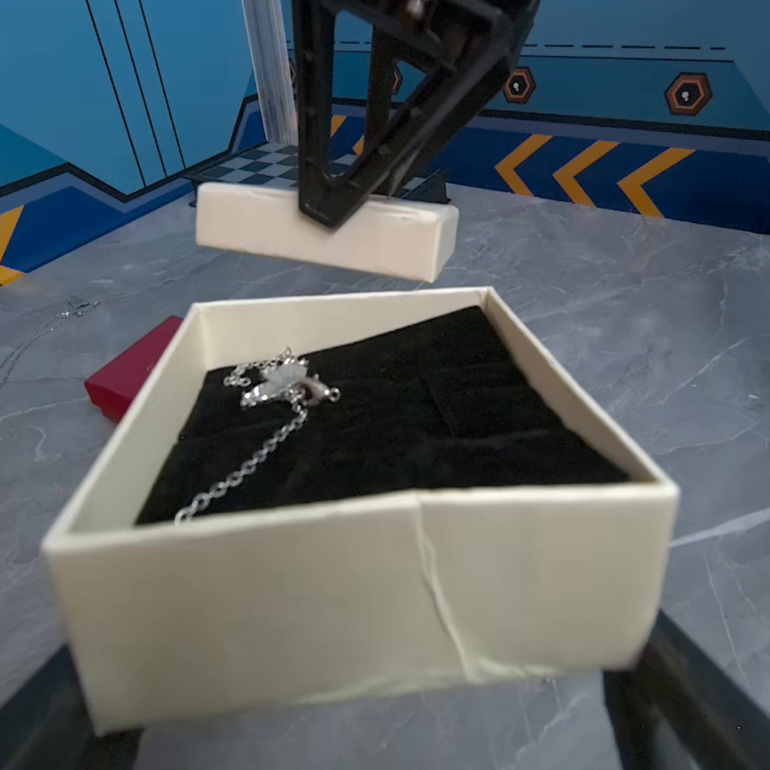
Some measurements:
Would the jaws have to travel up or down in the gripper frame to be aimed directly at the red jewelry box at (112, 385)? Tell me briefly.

Move the gripper down.

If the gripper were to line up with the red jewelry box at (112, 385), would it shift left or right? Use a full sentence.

To reach the red jewelry box at (112, 385), the hand has to go left.

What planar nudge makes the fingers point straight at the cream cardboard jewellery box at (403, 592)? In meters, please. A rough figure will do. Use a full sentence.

The alignment correction needed for the cream cardboard jewellery box at (403, 592) in the end effector's frame is 0.00 metres right and 0.03 metres up.

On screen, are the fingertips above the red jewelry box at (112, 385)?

No.

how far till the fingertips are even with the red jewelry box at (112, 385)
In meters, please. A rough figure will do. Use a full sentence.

Depth-wise, along the approach, the red jewelry box at (112, 385) lies in front of the fingers by 0.23 metres.

